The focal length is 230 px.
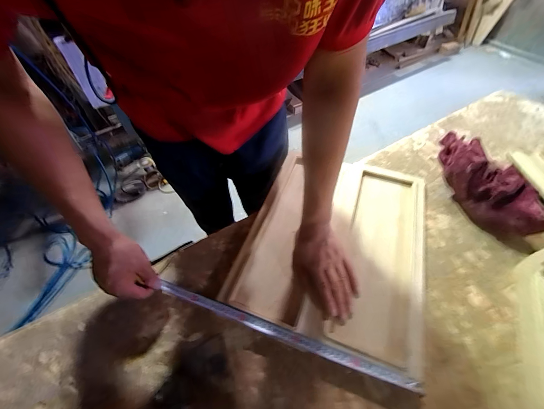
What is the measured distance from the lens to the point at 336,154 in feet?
1.266

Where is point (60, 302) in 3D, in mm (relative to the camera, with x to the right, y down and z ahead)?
(-1096, 505, 1213)

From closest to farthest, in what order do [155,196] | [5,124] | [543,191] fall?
[5,124] < [543,191] < [155,196]

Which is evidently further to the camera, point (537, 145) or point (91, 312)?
point (537, 145)

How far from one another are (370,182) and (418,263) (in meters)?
0.228

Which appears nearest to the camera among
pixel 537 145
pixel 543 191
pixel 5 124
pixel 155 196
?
pixel 5 124

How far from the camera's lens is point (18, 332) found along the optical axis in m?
0.432

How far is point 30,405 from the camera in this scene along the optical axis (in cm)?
35.6

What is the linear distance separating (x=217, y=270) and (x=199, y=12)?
41.8 cm

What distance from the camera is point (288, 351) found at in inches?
15.92

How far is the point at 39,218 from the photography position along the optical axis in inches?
61.29

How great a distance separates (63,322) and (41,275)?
1553 mm

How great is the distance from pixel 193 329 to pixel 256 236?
0.699 feet

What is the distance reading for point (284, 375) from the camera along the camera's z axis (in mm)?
384

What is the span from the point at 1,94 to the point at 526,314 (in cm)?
86.9

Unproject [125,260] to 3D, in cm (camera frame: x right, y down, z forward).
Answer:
(-24.1, 9.1, 38.5)

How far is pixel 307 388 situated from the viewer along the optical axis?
1.223ft

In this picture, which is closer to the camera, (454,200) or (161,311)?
(161,311)

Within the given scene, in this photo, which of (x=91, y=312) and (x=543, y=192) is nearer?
(x=91, y=312)

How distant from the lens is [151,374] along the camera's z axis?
0.385 m

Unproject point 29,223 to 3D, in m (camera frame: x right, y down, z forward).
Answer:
(-1.557, 0.123, 1.503)

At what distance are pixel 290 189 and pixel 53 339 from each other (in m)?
0.554

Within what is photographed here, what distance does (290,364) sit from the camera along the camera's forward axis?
0.393m
